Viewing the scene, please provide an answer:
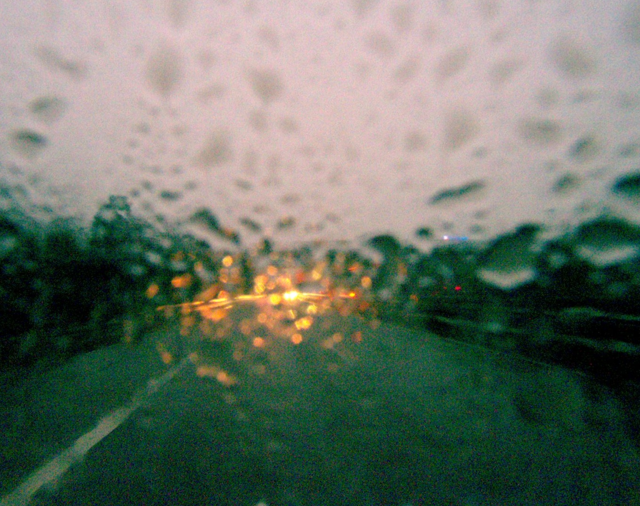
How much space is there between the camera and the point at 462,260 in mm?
58974

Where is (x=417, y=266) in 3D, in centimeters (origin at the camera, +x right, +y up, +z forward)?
(1357, -219, 6434)

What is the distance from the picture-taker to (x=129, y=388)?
743 cm

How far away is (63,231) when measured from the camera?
34.4m

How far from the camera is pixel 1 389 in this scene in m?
7.94

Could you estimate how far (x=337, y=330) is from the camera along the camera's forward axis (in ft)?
56.1

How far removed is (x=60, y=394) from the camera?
278 inches

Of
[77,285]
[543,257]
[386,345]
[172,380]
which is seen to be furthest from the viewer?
[543,257]

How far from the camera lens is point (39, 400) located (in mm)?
6738

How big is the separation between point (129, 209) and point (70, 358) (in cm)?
6889

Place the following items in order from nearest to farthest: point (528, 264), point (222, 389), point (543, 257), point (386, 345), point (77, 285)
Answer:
point (222, 389)
point (386, 345)
point (77, 285)
point (543, 257)
point (528, 264)

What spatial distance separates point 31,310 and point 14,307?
2.94 meters

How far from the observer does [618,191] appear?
175 ft

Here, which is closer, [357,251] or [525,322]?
[525,322]

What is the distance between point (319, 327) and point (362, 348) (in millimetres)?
7779

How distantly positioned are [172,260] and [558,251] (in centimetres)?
4892

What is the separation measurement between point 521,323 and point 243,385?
7223 mm

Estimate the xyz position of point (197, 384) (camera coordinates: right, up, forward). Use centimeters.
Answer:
(-231, -245, 758)

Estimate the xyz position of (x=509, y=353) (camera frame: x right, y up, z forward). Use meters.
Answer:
(4.55, -2.51, 11.00)

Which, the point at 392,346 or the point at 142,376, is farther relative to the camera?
the point at 392,346

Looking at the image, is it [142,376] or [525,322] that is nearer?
[142,376]

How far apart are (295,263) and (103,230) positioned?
39013 millimetres

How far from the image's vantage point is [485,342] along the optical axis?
12.3 metres
